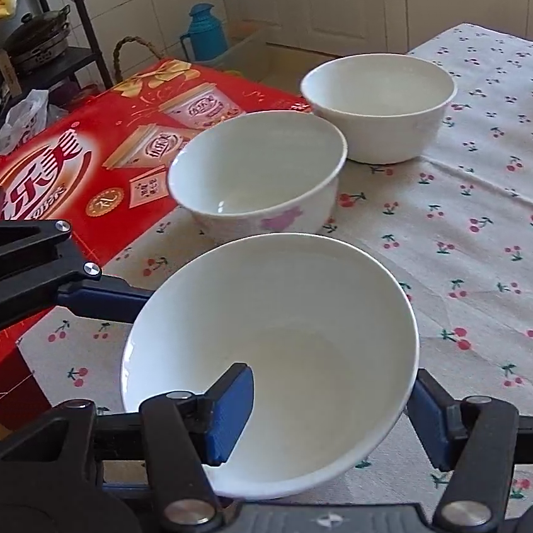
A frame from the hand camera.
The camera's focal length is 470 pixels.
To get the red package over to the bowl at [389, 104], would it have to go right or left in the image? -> right
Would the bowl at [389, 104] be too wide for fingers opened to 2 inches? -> yes
